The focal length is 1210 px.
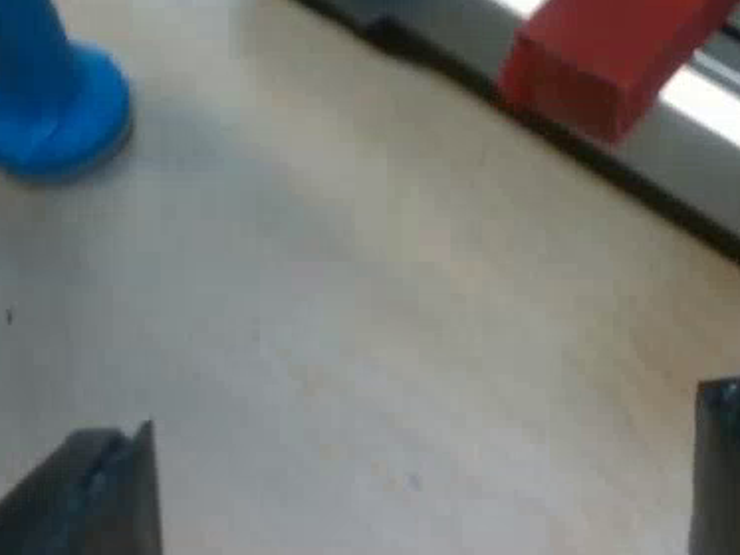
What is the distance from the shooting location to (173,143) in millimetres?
392

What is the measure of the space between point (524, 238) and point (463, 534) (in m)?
0.094

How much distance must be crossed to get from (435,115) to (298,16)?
0.218ft

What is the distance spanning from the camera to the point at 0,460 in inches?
13.14

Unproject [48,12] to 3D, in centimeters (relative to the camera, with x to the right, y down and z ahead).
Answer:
(-9.4, -7.8, 35.7)

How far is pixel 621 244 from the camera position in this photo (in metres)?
0.359

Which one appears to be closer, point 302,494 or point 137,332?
point 302,494

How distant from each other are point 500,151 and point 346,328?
8.0cm

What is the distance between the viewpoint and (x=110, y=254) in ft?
1.211

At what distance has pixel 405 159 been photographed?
38.2 cm

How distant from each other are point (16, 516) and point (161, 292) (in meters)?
0.267

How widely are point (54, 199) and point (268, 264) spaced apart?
74 millimetres

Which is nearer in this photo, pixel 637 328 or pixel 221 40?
pixel 637 328

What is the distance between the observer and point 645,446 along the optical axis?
32.3 centimetres

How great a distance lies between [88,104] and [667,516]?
8.34 inches

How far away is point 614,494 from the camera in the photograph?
0.316m

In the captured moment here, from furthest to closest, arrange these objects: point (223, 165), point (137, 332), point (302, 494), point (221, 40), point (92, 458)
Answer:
1. point (221, 40)
2. point (223, 165)
3. point (137, 332)
4. point (302, 494)
5. point (92, 458)

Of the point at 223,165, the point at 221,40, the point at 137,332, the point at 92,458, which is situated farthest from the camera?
the point at 221,40

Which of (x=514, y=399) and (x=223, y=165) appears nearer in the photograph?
(x=514, y=399)

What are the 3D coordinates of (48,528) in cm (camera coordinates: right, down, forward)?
(-2.4, 1.9, 9.5)

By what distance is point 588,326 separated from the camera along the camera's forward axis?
0.344 m

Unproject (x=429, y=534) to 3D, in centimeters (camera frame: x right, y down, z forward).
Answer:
(1.5, 6.6, 31.4)

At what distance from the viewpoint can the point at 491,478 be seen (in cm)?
32.1
